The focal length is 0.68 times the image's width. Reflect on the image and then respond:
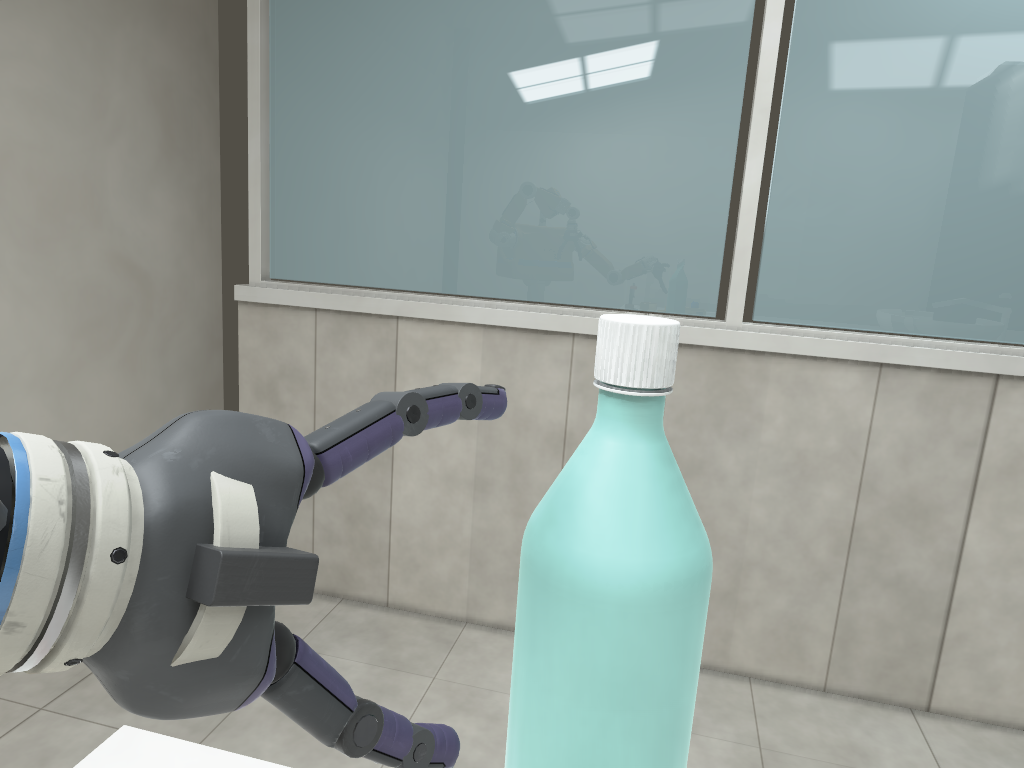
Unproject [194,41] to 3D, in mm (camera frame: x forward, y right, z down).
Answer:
(2462, -1111, -1198)

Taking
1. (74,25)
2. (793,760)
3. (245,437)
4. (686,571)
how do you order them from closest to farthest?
(245,437)
(686,571)
(793,760)
(74,25)

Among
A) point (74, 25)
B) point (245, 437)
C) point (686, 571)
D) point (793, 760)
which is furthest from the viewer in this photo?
point (74, 25)

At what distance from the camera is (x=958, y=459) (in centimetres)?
189.6

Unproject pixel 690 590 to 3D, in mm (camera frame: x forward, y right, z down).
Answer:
(320, 81, 94)

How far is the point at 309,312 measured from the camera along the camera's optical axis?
227.3 centimetres

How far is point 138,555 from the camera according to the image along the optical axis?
0.178 metres

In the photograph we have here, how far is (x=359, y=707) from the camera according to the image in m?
0.254

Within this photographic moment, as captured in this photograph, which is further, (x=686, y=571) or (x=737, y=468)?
(x=737, y=468)

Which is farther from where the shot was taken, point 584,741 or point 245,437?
point 584,741

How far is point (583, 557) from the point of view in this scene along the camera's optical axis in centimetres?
31.7

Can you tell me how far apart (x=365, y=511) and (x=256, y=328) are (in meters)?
0.707

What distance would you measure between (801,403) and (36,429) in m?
2.174

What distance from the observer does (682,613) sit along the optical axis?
1.050ft

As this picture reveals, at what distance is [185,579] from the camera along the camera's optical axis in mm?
188

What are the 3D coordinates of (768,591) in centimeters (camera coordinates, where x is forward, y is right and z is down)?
(208.2, 75.9, 61.4)

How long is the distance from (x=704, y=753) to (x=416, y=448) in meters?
1.185

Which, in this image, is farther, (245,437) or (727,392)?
(727,392)

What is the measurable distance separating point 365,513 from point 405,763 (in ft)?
7.063

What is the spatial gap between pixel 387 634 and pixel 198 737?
0.633m

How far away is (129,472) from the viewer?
0.622 ft

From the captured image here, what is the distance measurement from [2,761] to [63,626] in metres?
1.978

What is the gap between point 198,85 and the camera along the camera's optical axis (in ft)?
8.223
